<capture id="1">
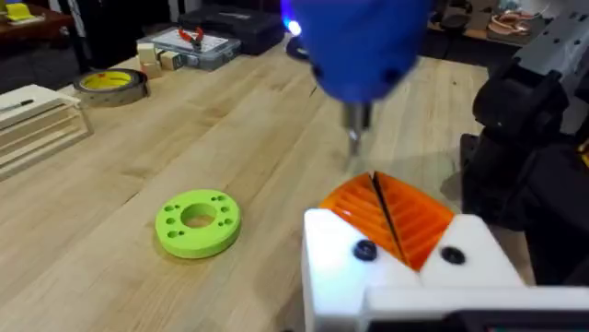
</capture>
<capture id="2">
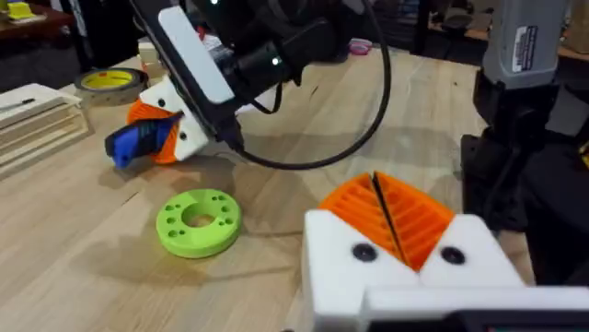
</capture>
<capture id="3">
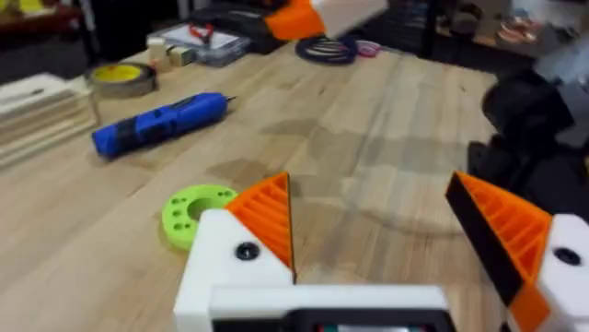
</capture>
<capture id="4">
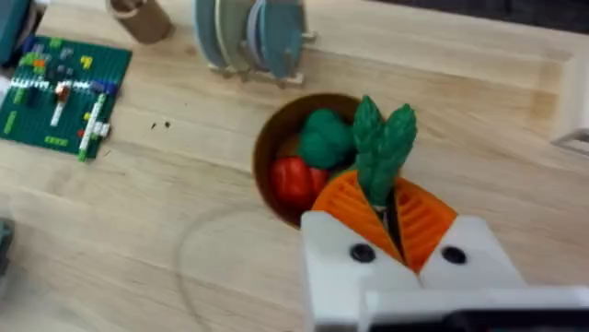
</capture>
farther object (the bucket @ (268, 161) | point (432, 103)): point (432, 103)
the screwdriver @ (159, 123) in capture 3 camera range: 0.465 m
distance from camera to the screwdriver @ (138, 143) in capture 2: 0.409 m
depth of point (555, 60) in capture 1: 0.347 m
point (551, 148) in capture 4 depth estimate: 0.387 m
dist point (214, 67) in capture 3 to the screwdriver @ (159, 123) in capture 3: 0.297 m
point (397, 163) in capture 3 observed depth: 0.497 m
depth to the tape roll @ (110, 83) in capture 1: 0.609 m
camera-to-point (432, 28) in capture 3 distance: 1.360 m
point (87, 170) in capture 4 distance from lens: 0.437 m
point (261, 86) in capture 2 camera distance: 0.399 m
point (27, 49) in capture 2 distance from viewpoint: 2.924 m
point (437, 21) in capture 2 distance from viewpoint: 1.627 m
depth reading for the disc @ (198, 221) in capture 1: 0.375 m
